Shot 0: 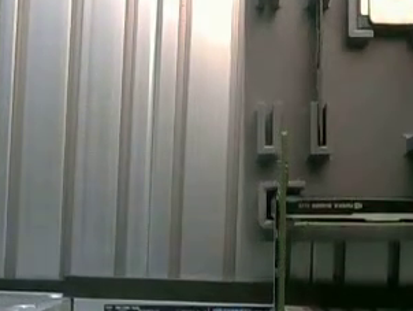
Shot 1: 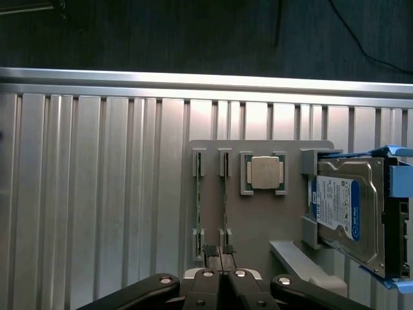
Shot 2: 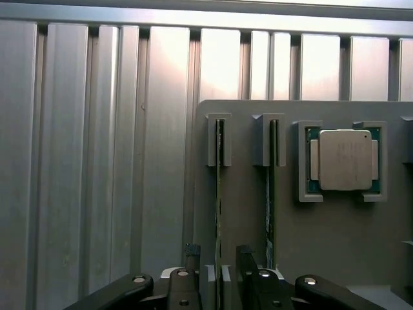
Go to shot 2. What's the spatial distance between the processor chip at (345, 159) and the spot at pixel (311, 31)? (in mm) 105 mm.
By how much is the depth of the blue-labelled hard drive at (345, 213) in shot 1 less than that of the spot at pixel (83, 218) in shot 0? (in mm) 132 mm.
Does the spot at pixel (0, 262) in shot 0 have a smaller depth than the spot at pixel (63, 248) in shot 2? Nope.
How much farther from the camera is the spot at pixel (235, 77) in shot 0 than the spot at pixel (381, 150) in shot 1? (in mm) 186 mm.
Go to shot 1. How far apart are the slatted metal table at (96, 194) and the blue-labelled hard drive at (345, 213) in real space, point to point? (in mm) 313 mm.
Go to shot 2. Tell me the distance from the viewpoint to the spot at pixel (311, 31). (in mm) 201 mm.
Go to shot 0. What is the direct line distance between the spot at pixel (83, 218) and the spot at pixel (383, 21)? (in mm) 254 mm.
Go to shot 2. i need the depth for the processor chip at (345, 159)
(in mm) 177 mm.
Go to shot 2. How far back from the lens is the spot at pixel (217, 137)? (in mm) 166 mm.
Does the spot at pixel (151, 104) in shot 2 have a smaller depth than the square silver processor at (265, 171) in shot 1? Yep.
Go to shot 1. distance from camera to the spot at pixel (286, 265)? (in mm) 290 mm.
